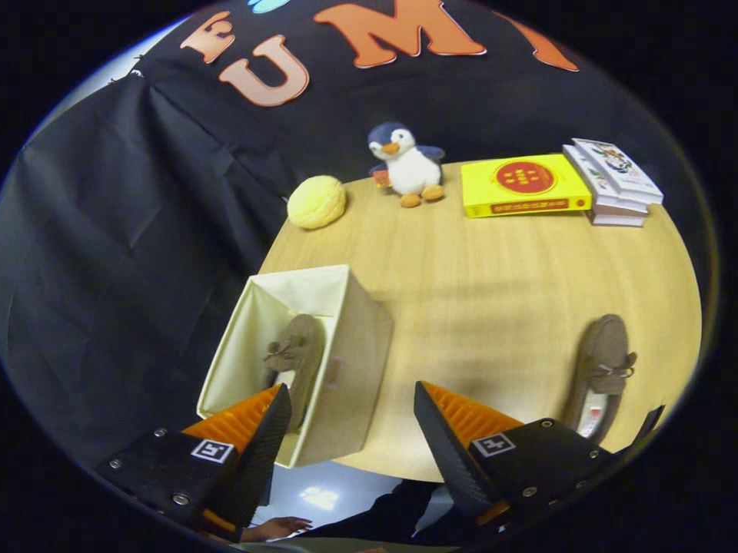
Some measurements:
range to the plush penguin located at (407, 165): 50.0 centimeters
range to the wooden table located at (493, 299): 36.1 centimeters
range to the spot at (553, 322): 29.6 centimeters
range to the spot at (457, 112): 51.5 centimeters
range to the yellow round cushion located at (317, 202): 58.6 centimeters
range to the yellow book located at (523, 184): 40.0 centimeters
